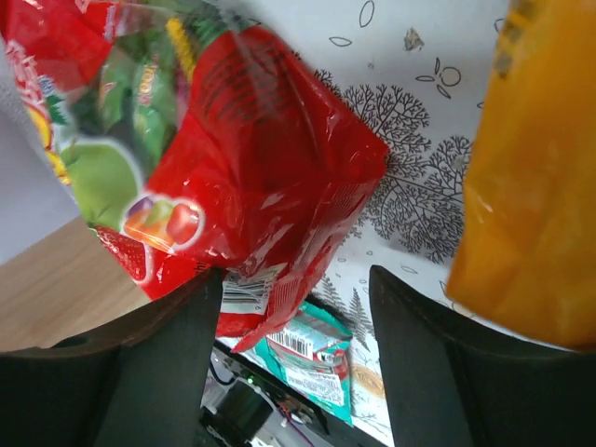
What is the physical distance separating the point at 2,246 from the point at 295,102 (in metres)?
0.539

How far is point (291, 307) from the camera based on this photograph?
16.7cm

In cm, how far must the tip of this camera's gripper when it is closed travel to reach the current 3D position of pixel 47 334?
29.4

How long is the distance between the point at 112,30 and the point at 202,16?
1.71 inches

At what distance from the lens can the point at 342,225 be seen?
13.6 centimetres

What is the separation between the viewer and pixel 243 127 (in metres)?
0.105

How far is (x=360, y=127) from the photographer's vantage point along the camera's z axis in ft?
0.411

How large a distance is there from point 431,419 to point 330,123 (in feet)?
0.293

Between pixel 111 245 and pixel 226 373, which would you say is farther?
pixel 226 373

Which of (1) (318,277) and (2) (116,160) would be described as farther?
(1) (318,277)

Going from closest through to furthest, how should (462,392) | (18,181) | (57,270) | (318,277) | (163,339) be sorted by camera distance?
(462,392), (163,339), (318,277), (57,270), (18,181)

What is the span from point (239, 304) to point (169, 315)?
0.192 feet

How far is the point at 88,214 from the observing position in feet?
0.418

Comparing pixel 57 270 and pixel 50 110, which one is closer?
pixel 50 110

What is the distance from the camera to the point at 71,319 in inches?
13.11

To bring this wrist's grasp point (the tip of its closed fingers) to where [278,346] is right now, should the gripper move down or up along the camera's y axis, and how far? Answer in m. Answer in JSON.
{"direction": "down", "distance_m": 0.063}

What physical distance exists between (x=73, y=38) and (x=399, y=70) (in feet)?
0.402

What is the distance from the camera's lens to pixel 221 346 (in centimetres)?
50.5

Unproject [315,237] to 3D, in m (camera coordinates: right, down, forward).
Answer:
(0.006, 0.003, 0.129)

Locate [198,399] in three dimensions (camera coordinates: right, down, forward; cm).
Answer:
(-3.1, 5.4, 11.4)

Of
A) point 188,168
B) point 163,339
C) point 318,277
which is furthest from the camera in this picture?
point 318,277

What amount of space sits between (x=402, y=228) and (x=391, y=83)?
0.059 metres

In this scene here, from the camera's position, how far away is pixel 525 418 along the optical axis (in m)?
0.052

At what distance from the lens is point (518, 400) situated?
0.168 ft

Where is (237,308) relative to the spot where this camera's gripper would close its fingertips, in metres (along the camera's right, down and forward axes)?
(-0.024, 0.015, 0.003)

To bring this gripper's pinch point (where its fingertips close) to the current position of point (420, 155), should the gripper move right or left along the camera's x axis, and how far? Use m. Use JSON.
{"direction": "right", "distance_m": 0.042}

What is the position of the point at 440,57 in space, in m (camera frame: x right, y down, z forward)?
(0.039, -0.046, 0.099)
